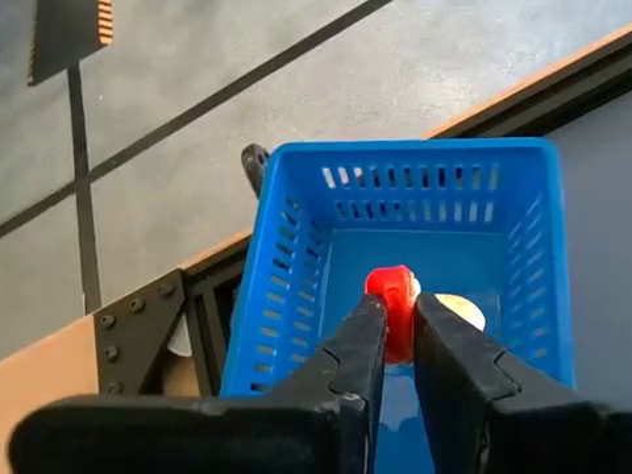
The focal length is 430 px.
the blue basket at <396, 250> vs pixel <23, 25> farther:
Pixel <23, 25>
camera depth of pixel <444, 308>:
0.09 meters
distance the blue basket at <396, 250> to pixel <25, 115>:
2.55 meters
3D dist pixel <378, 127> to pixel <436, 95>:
0.20 meters
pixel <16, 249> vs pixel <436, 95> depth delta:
0.56 meters
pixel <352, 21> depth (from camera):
1.56 meters
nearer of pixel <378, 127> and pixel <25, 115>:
Pixel <378, 127>
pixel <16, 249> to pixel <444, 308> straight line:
2.15 meters
